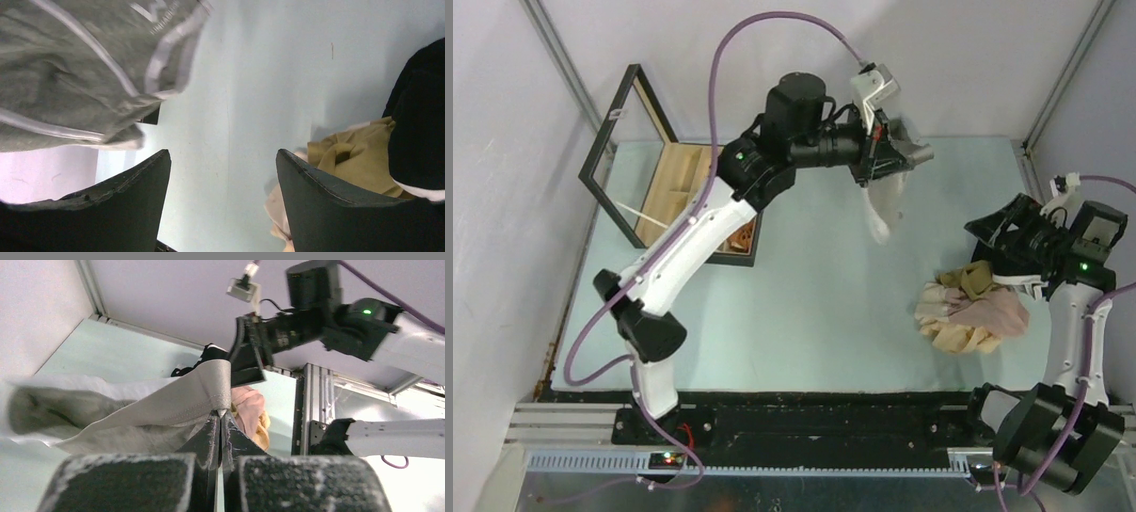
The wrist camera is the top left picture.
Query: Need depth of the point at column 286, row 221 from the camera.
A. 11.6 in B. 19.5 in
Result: A.
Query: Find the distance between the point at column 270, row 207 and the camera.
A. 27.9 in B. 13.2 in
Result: B.
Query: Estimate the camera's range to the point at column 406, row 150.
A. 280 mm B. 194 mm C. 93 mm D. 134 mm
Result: B.
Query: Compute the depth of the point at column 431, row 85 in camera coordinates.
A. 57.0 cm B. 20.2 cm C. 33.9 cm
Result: B.
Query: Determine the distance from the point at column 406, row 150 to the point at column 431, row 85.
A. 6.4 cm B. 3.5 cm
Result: A.
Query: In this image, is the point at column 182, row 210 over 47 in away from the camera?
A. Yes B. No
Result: B.
